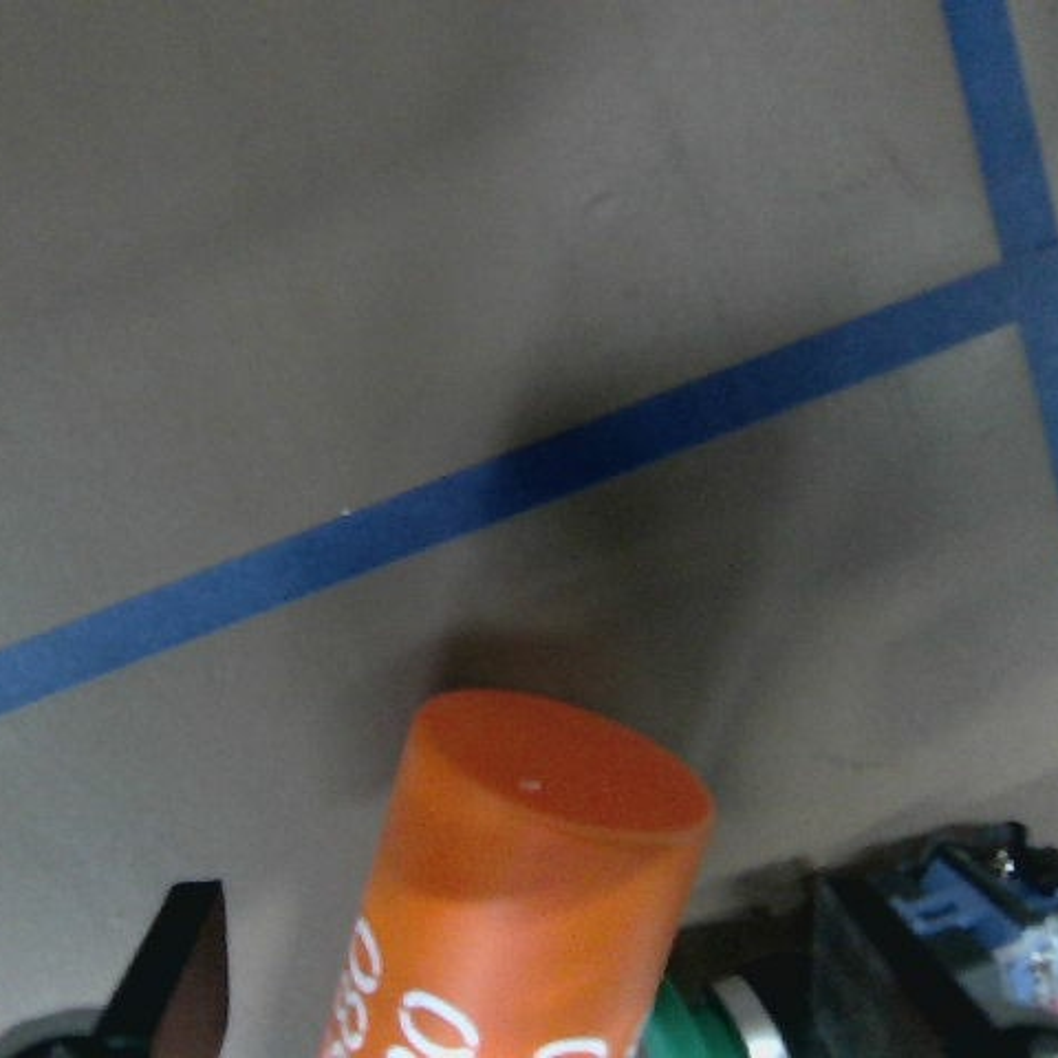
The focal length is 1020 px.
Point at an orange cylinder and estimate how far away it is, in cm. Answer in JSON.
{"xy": [543, 843], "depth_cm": 12.9}
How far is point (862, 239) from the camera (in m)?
0.16
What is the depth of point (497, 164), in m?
0.15
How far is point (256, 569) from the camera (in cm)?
16.1
